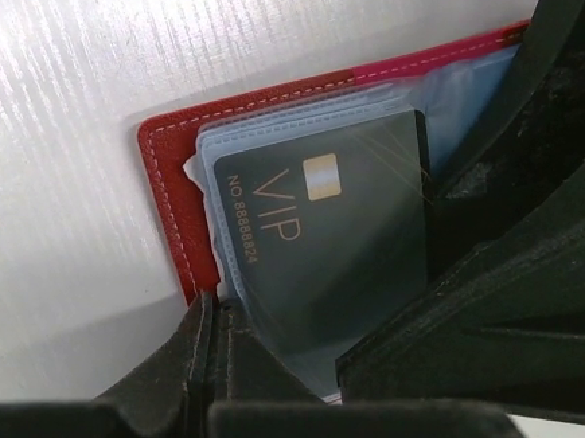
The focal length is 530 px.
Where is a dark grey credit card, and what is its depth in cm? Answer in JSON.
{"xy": [326, 207], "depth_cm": 13.8}
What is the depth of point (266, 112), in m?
0.136
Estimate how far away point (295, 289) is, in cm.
14.5
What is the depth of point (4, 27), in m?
0.119
